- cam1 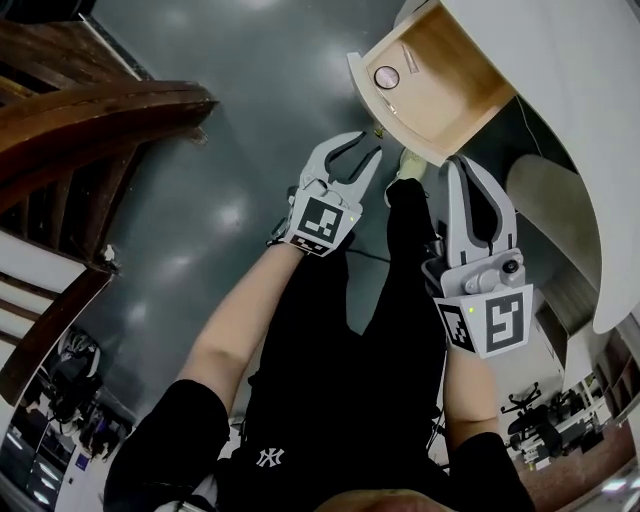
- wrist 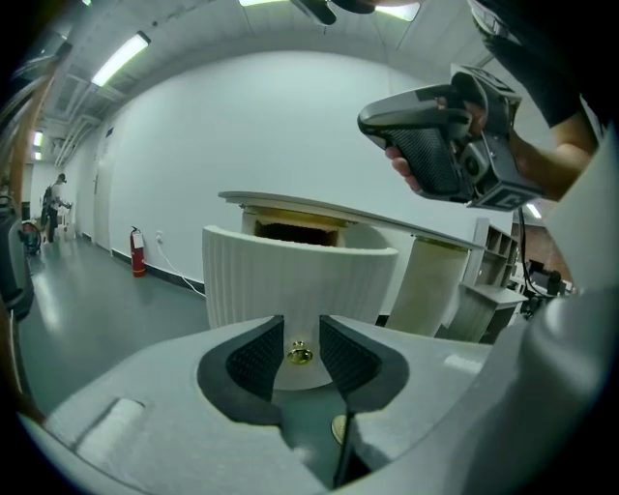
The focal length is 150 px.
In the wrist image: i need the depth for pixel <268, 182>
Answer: The depth is 0.882 m.
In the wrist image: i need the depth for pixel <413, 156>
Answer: The camera is 0.126 m from pixel <413, 156>.
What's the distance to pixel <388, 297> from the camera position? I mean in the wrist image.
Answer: Its depth is about 1.006 m.
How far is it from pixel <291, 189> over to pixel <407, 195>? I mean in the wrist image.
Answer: The distance is about 0.790 m.
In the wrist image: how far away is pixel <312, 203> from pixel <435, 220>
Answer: ~1.118 m
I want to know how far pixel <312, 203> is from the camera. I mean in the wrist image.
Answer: Estimated at 0.295 m.
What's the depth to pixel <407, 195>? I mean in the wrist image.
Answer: It's about 0.863 m away.
